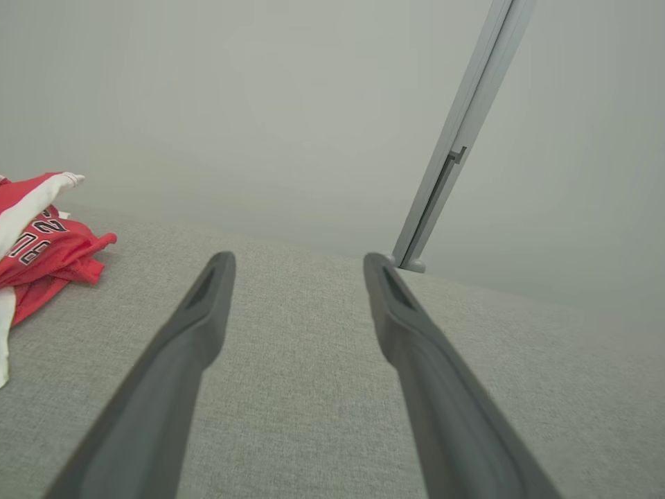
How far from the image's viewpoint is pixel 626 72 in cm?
59.5

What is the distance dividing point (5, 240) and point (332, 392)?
0.268 meters

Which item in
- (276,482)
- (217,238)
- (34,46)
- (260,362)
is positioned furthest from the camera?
(34,46)

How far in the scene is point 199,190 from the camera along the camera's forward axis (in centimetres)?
69.7

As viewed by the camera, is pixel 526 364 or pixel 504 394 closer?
pixel 504 394

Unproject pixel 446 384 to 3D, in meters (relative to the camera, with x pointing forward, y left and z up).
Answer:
(0.066, -0.022, -0.026)

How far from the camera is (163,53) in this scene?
1.876 ft

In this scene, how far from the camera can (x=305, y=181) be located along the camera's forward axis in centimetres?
69.1

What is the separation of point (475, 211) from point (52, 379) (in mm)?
730

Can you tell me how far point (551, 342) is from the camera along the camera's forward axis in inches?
15.70

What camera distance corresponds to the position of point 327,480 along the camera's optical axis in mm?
203

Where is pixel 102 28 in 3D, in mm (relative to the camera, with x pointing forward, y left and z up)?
(549, 408, 393)

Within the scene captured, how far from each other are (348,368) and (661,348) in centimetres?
47.7

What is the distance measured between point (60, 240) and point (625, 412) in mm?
530

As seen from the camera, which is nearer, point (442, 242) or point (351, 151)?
point (351, 151)

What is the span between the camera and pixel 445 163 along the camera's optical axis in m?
0.695

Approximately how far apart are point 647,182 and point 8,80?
4.214 feet

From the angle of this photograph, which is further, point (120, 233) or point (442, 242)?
point (442, 242)

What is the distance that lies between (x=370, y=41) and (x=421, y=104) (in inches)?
5.64

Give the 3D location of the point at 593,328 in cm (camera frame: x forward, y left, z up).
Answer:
(46.6, -34.9, -10.6)

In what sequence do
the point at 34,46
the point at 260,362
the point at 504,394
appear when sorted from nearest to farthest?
1. the point at 260,362
2. the point at 504,394
3. the point at 34,46

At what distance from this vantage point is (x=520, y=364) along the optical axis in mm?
343

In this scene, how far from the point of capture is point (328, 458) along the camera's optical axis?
0.703 feet
